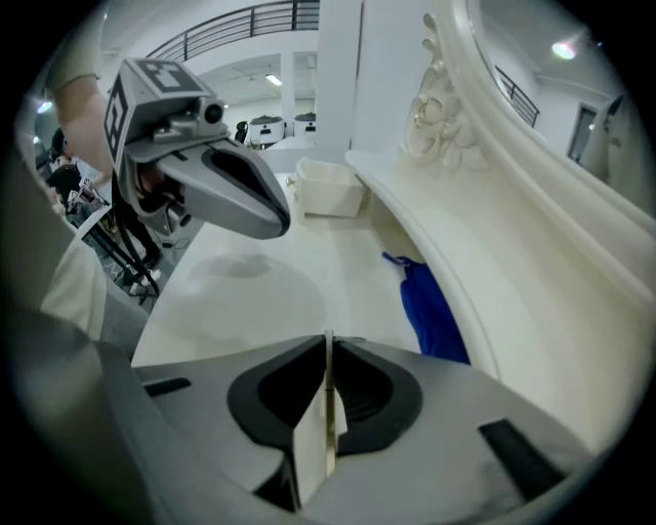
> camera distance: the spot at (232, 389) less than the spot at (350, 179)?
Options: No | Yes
Yes
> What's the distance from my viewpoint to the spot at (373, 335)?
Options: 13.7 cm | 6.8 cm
13.7 cm
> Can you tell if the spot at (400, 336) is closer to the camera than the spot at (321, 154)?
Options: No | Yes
Yes
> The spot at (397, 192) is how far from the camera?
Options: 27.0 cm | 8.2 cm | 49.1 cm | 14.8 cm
14.8 cm
